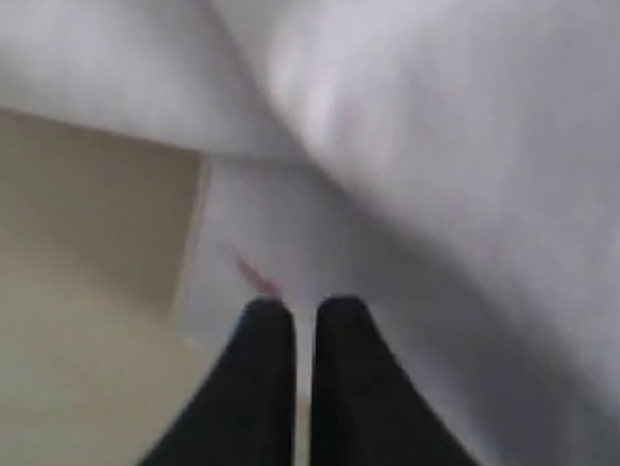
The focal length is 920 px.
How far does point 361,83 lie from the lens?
11.2cm

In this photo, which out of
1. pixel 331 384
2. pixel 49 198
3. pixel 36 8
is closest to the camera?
pixel 331 384

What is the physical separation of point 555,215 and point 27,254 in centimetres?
10.2

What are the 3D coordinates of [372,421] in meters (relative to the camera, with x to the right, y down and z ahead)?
(0.006, 0.017, 0.089)

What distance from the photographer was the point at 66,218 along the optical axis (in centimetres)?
16.9

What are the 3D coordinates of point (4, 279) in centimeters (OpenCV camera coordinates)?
(-5.6, 0.8, 17.4)

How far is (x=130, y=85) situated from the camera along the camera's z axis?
5.17 inches

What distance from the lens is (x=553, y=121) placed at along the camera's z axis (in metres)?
0.108

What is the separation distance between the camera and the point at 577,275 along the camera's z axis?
0.355 ft

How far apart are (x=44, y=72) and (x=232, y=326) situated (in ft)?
0.160

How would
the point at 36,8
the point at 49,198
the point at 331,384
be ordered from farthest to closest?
the point at 49,198 → the point at 36,8 → the point at 331,384

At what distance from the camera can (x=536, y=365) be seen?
12.5cm

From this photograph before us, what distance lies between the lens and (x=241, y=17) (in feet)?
0.379

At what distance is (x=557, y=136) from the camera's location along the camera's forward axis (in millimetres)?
108

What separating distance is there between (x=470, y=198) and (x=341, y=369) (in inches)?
1.09

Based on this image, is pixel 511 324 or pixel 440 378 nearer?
pixel 511 324

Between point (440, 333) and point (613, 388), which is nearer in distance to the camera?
point (613, 388)

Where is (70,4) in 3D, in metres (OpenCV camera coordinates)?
(-0.035, -0.033, 0.131)

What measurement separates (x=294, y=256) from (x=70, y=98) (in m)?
0.041

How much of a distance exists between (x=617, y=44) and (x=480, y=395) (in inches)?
2.18

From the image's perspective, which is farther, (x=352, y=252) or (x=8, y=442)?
(x=8, y=442)

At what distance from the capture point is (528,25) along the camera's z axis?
4.26 inches

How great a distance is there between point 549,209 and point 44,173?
0.320 feet
